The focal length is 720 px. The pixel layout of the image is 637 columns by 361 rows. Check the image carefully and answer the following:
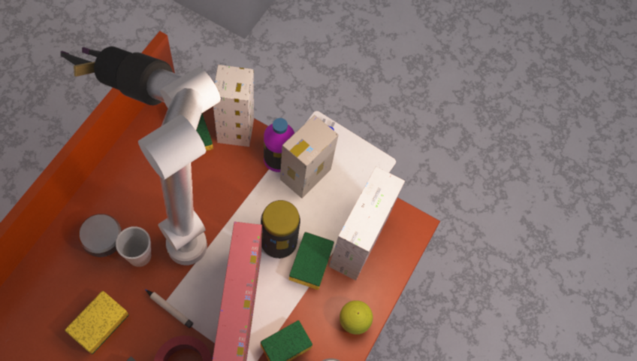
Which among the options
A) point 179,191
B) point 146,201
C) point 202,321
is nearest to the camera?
point 179,191

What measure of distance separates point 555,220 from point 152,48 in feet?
4.905

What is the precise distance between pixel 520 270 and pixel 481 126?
0.524 meters

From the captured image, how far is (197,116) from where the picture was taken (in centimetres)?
103.0

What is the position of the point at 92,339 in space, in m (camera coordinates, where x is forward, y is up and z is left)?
(1.369, -0.303, 0.431)

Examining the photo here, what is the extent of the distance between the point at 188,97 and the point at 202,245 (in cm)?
48.8

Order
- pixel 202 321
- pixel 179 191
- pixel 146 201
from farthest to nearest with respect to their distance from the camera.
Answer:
1. pixel 146 201
2. pixel 202 321
3. pixel 179 191

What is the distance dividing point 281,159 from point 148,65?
1.538ft

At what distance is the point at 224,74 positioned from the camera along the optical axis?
1.425 m

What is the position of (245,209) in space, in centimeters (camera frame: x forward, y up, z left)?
(153.3, -6.2, 15.6)

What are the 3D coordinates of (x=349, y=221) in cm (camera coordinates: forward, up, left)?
(133.1, -7.6, -5.8)

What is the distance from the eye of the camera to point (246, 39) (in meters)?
2.588

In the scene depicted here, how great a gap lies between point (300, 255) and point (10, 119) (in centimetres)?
139.8

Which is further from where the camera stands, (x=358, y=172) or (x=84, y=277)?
(x=358, y=172)

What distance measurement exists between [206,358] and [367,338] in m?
0.323

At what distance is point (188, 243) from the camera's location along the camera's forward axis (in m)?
1.405

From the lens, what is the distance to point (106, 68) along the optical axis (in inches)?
44.86

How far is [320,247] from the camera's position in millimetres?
1476

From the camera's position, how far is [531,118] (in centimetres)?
254.6

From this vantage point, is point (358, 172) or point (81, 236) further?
point (358, 172)

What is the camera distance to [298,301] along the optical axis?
1.462m

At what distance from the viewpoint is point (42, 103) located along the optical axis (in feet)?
7.952
